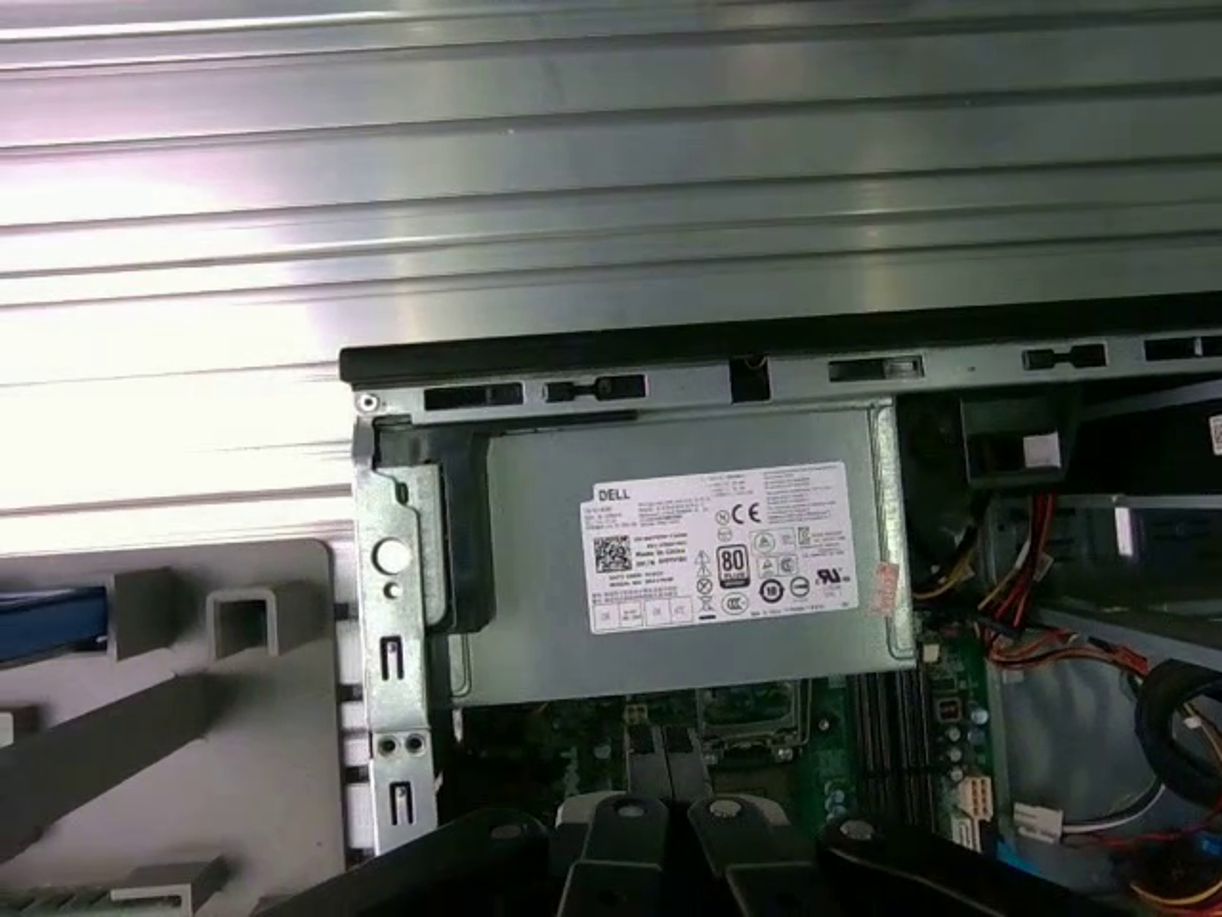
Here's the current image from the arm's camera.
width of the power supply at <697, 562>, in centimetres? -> 7.8 cm
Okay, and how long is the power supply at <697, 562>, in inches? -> 4.6 in
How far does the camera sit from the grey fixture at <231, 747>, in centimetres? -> 35.8 cm
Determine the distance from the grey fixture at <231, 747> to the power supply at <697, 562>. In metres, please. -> 0.272 m
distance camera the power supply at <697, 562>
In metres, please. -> 0.216 m
